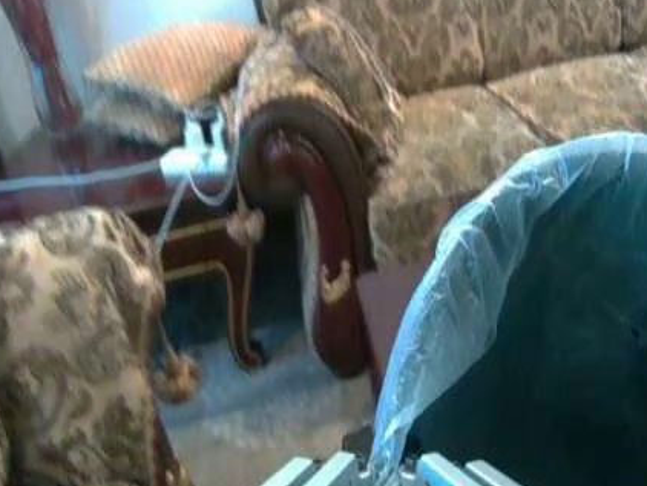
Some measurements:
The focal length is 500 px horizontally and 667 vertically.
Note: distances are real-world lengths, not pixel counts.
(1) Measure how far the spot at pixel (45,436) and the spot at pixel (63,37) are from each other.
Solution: 5.1 feet.
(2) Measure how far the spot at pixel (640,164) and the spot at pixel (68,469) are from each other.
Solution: 2.6 feet.
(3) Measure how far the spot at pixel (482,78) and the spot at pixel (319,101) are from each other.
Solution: 2.6 feet.
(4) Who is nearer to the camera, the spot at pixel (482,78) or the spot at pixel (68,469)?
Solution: The spot at pixel (68,469).
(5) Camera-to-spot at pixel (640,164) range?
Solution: 0.7 feet.
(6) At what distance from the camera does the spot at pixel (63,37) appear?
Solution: 6.4 feet.
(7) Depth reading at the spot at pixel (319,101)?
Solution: 4.0 feet.
